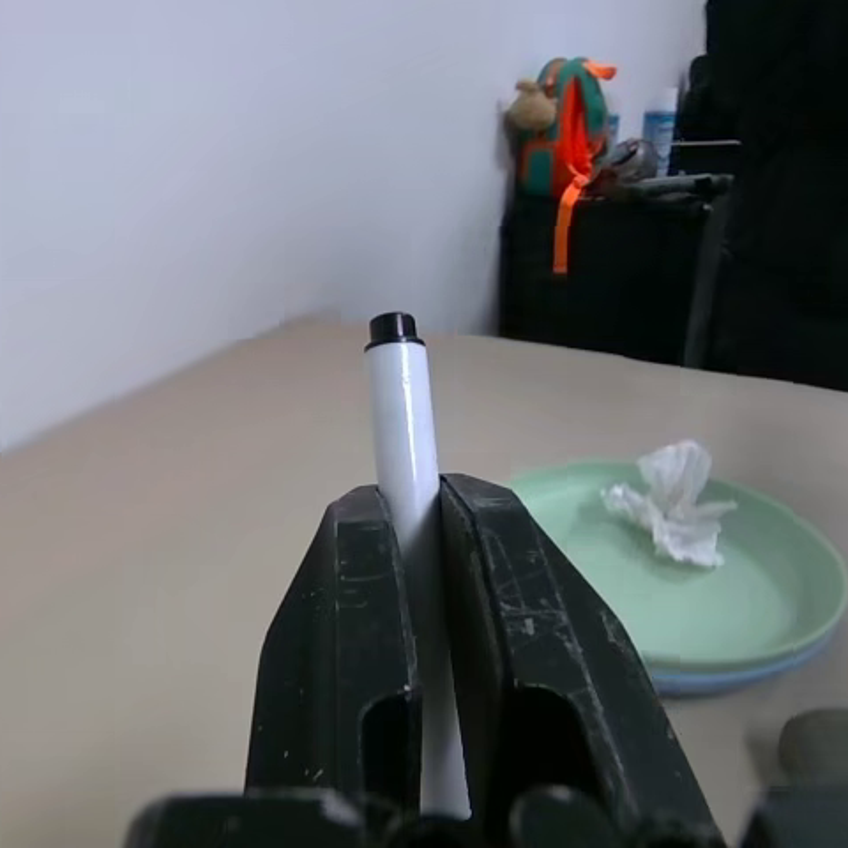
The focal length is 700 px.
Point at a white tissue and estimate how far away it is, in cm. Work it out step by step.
Position in the image: (684, 525)
Edges: (638, 461), (717, 540)
Span in the image = sqrt((717 - 638)^2 + (540 - 461)^2) = 112 px
Physical span: about 5.9 cm
Depth = focal length * physical span / span in the image = 700 * 5.9 / 112 = 36.9 cm
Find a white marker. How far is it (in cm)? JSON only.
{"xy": [398, 354], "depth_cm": 9.9}
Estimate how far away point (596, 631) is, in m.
0.06
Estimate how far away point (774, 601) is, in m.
0.34
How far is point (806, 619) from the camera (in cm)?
32.3
